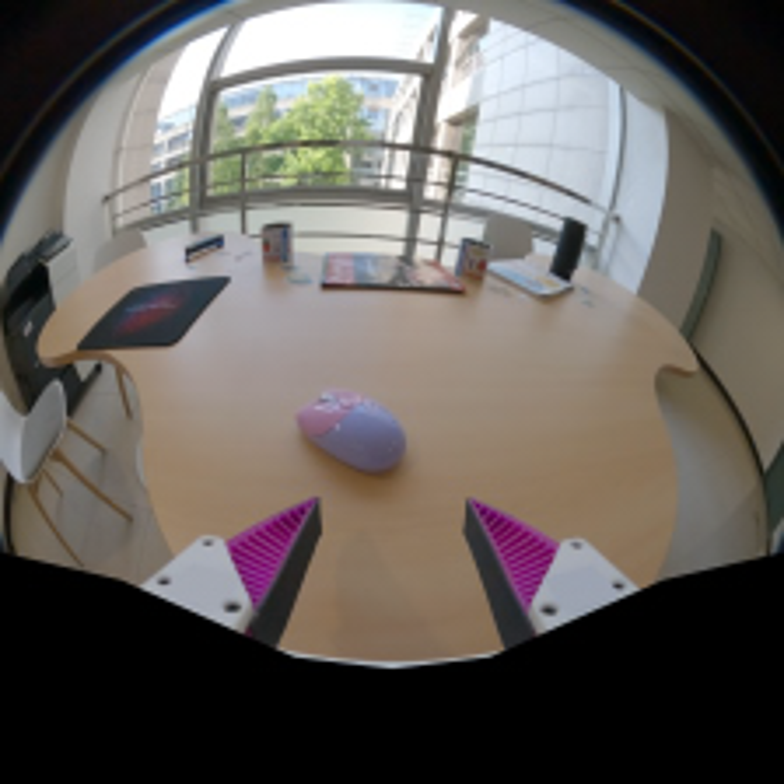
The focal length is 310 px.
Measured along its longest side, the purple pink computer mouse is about 0.084 metres.
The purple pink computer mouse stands 0.040 metres high.
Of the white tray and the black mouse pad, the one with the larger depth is the white tray.
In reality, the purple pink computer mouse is 0.055 metres wide.
